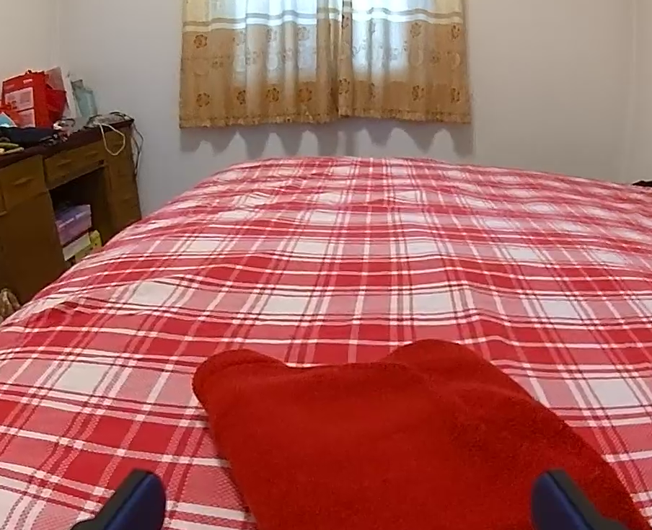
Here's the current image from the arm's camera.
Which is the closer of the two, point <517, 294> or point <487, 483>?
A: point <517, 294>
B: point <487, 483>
B: point <487, 483>
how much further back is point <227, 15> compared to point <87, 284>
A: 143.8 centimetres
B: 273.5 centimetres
A: 143.8 centimetres
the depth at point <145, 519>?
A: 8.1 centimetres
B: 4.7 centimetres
A: 8.1 centimetres
